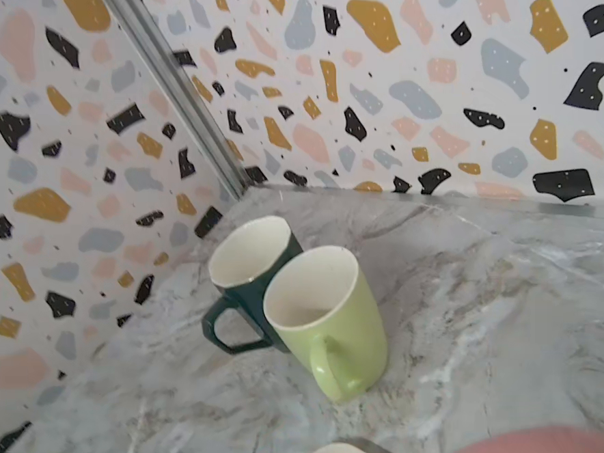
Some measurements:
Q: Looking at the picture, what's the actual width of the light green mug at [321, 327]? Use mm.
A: 74 mm
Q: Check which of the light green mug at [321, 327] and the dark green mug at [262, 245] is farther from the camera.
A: The dark green mug
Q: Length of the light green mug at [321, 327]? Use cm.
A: 12.0 cm
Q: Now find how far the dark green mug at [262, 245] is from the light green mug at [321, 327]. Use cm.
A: 14.9 cm
